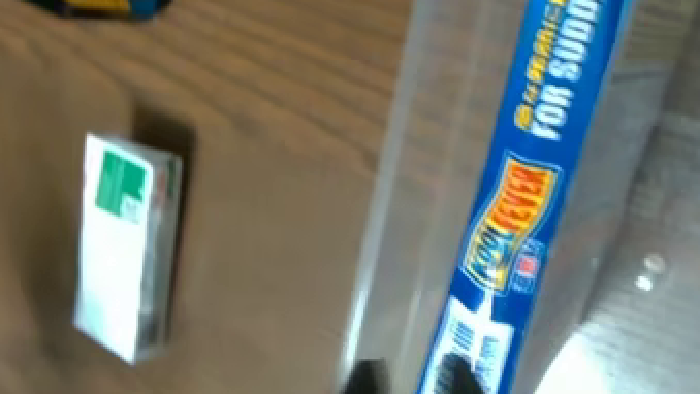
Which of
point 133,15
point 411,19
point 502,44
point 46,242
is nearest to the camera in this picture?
point 502,44

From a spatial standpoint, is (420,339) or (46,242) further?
(46,242)

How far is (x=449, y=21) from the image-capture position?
0.269m

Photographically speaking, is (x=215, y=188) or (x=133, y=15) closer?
(x=133, y=15)

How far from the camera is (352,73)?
301 mm

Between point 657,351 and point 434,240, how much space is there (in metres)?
0.100

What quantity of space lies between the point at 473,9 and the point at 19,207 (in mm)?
350

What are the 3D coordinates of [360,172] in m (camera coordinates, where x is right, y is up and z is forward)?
(0.006, 0.012, 0.308)

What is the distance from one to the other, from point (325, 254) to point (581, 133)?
0.225 metres

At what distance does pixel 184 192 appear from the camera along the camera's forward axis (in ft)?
1.232

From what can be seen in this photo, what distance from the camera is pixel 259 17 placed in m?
0.325

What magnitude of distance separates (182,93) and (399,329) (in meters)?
0.169

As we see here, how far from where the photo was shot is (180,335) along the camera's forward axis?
0.398 m

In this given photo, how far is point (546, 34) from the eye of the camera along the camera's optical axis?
110 millimetres

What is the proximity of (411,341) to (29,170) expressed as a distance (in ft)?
0.949

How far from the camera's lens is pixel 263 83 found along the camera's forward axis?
0.331m

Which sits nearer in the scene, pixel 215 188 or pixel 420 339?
pixel 420 339

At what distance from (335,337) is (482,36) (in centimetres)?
16.2

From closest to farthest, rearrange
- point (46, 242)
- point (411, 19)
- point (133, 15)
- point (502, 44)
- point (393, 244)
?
point (502, 44) → point (411, 19) → point (393, 244) → point (133, 15) → point (46, 242)

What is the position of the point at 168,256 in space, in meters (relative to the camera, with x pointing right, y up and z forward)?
(-0.098, -0.032, 0.379)

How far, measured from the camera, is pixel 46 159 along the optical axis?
442 mm

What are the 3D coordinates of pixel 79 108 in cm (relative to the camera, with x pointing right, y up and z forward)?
(-16.0, 5.4, 41.4)

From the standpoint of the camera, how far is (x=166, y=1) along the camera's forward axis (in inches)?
13.86
